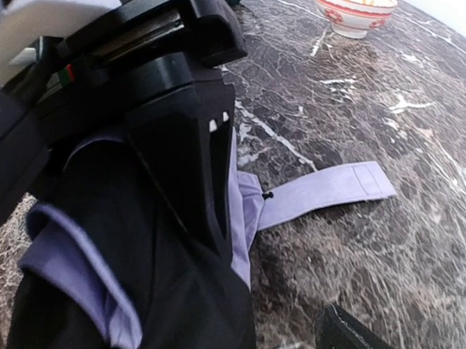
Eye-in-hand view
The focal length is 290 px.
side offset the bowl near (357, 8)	0.177 m right
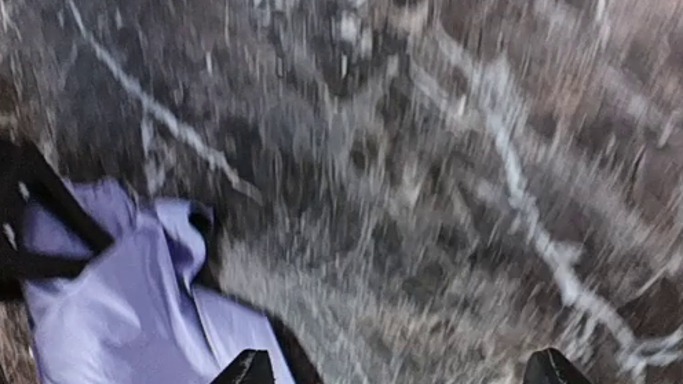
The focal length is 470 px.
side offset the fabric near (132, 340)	0.115 m left
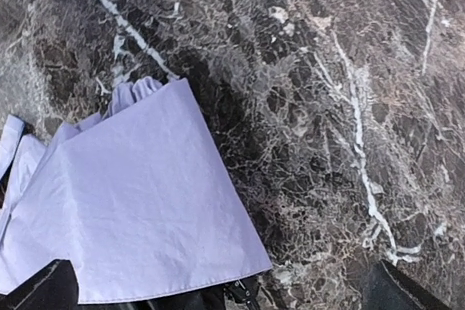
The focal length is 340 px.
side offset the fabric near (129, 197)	0.044 m left
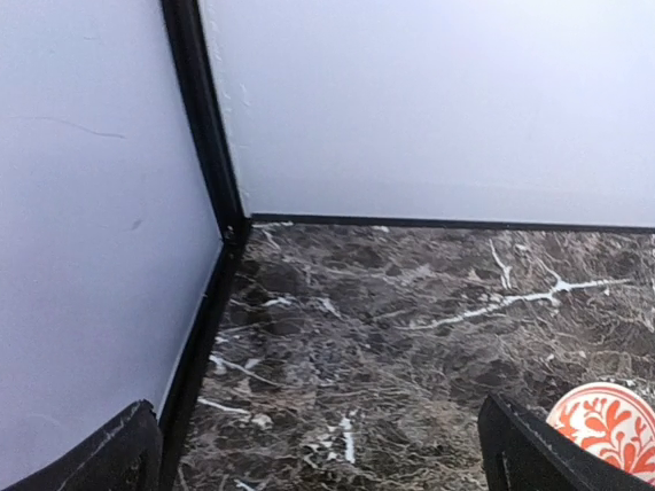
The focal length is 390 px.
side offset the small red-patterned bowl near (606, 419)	0.228 m right
